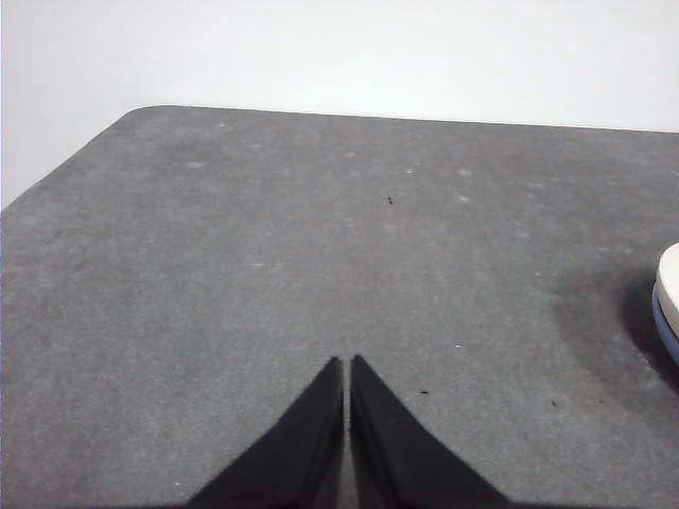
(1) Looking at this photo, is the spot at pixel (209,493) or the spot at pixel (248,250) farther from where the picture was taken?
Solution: the spot at pixel (248,250)
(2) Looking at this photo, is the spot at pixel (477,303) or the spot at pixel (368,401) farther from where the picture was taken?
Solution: the spot at pixel (477,303)
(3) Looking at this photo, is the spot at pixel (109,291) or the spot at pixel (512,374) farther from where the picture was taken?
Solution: the spot at pixel (109,291)
